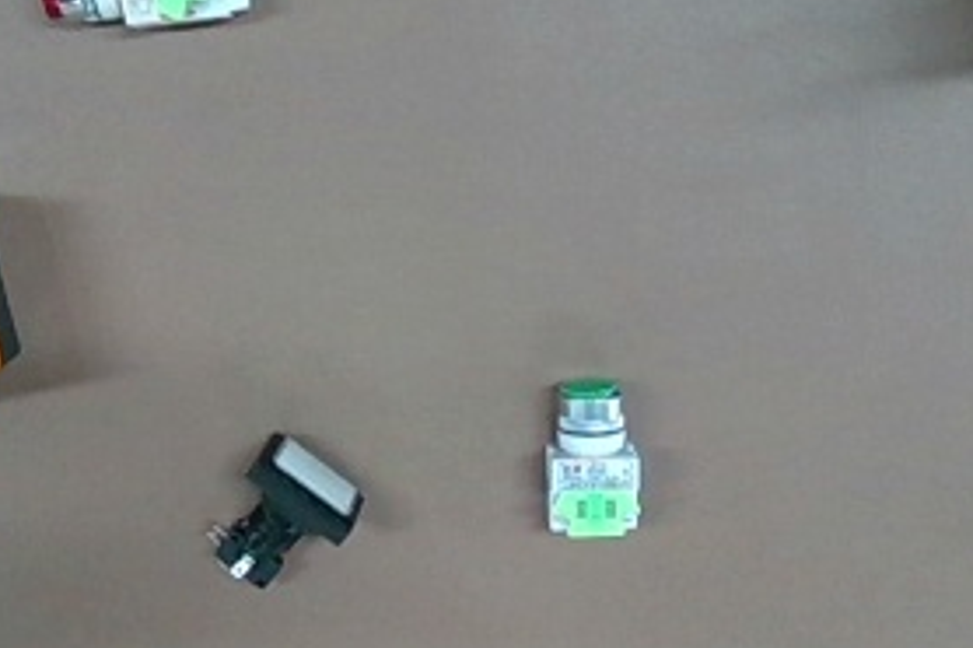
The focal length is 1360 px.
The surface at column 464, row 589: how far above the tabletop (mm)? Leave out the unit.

0

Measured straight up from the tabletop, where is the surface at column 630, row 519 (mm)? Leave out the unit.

27

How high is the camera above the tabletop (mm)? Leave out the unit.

581

